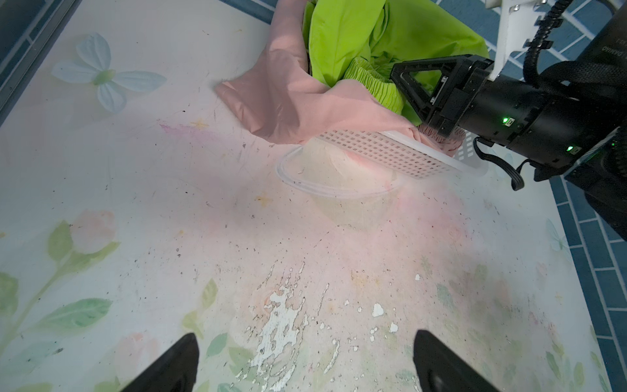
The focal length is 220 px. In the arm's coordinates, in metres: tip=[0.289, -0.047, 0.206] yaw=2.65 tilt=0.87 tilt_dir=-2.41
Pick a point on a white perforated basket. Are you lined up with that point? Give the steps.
White perforated basket: pixel (379, 153)
Spot straight below the gripper: (241, 312)
Error right in the picture ≈ 0.201 m
Error up in the picture ≈ 0.230 m
Picture right, in the arm's axes = (cos(yaw), sin(yaw)) = (cos(2.65), sin(2.65)) = (-0.882, 0.472)
Picture up, in the arm's axes = (-sin(yaw), cos(yaw)) = (-0.472, -0.882)
Move = error right * picture right + error up * picture up = 0.201 * (-0.882, 0.472) + 0.230 * (-0.472, -0.882) = (-0.286, -0.108) m
Goal = tip + move = (0.289, -0.047) + (-0.286, -0.108) = (0.003, -0.155) m
Distance to move = sqrt((-0.286)^2 + (-0.108)^2) = 0.306 m
Lined up (within 0.02 m)? 0.306 >= 0.02, so no
